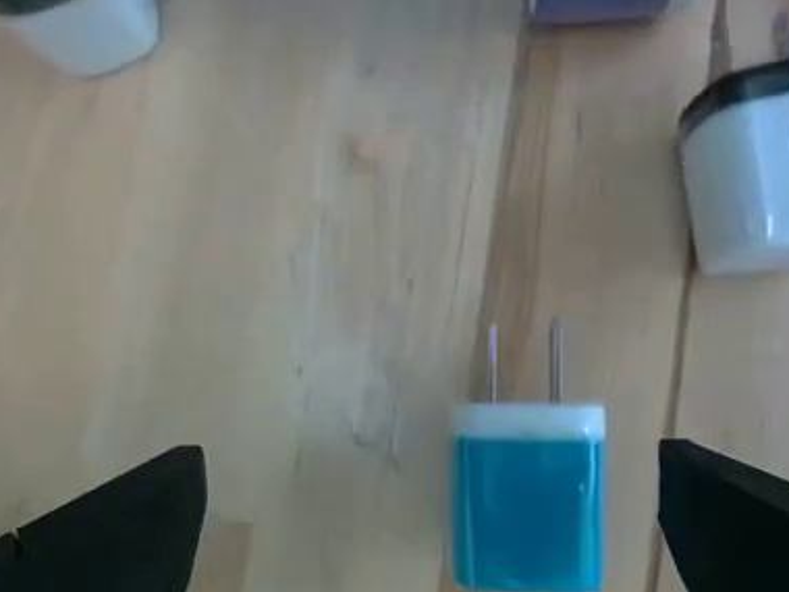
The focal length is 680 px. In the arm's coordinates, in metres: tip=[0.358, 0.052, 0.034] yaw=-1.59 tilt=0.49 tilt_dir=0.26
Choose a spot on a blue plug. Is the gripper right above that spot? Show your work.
Blue plug: pixel (530, 501)
Where the gripper would land: (454, 471)
Error right in the picture ~ 0.014 m
Error up in the picture ~ -0.006 m
Picture right, in the arm's axes = (cos(yaw), sin(yaw)) = (cos(-1.59), sin(-1.59)) = (-0.019, -1.000)
Picture up, in the arm's axes = (-sin(yaw), cos(yaw)) = (1.000, -0.019)
Move = error right * picture right + error up * picture up = 0.014 * (-0.019, -1.000) + (-0.006) * (1.000, -0.019) = (-0.006, -0.014) m
Goal = tip + move = (0.358, 0.052) + (-0.006, -0.014) = (0.352, 0.038) m
Length of the move = sqrt((-0.006)**2 + (-0.014)**2) = 0.015 m
Lined up (within 0.02 m)? 0.015 < 0.02, so yes
